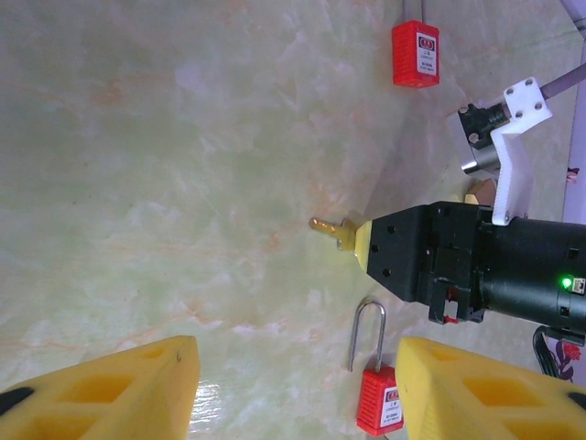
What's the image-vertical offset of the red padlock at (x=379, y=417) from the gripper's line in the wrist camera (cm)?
down: 20.0
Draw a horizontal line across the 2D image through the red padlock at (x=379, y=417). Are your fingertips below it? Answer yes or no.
no
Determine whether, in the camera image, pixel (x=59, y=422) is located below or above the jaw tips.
below
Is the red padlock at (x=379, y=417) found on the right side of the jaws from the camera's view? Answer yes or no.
yes
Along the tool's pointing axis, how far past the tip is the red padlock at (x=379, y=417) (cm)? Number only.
10.2
